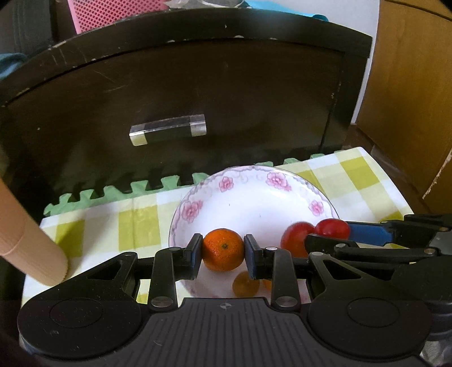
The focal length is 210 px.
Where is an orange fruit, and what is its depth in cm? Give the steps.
Location: (223, 250)
Endpoints: (223, 228), (223, 271)
Apparent size = 271 − 228 = 43 px
True size ≈ 3.0 cm
Depth = focal length × true size ÷ apparent size = 210 × 3.0 ÷ 43 = 14.7 cm
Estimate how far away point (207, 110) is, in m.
0.238
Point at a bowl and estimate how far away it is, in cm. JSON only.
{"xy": [256, 200], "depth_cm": 25.8}
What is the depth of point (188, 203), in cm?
23.3
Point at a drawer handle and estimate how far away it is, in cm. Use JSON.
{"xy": [182, 126], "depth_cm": 22.8}
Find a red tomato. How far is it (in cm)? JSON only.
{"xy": [336, 228], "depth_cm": 16.1}
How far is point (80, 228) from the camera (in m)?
0.238
